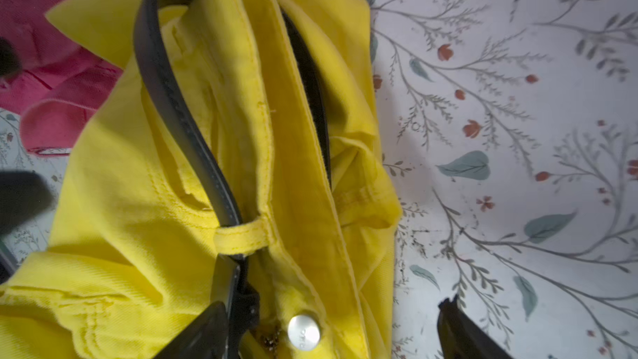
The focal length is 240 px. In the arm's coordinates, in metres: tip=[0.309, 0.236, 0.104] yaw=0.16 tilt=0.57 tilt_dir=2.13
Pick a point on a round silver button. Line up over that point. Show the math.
Round silver button: pixel (303, 332)
Spot straight below the gripper: (356, 273)
Error right in the image ≈ -0.018 m
Error up in the image ≈ -0.014 m
Image right, in the arm's axes = (cos(yaw), sin(yaw)) = (cos(0.16), sin(0.16)) = (0.987, 0.159)
Image up, in the arm's axes = (-sin(yaw), cos(yaw)) = (-0.159, 0.987)
Move = error right × image right + error up × image up = -0.018 × (0.987, 0.159) + (-0.014) × (-0.159, 0.987) = (-0.016, -0.017) m
Goal = tip + move = (0.309, 0.236) + (-0.016, -0.017) = (0.293, 0.219) m
Length of the move = √((-0.016)² + (-0.017)²) = 0.023 m
Lined up before the move (within 0.02 m)? 0.023 ≥ 0.02, so no
